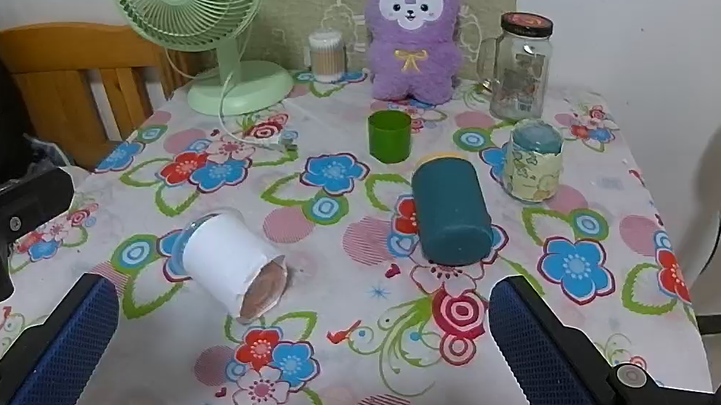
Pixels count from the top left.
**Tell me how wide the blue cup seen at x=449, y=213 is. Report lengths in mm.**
65

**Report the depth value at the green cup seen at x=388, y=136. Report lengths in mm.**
506

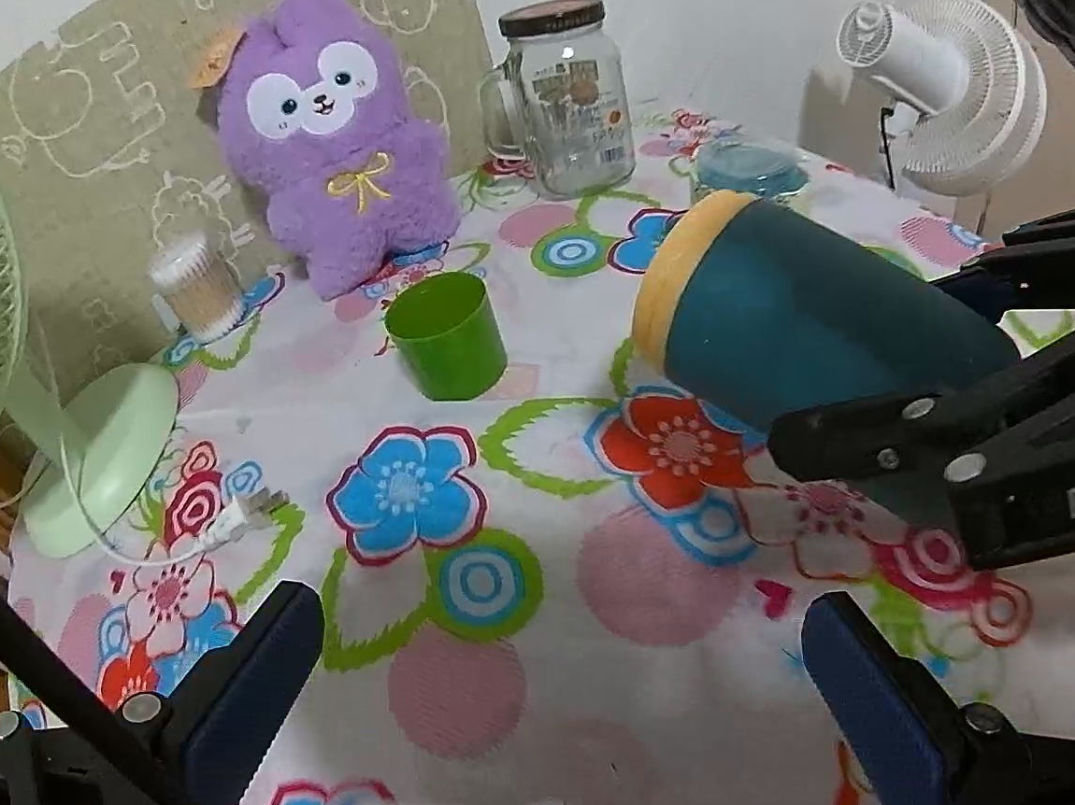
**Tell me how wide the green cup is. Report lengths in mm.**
49

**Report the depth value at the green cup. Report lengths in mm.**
258

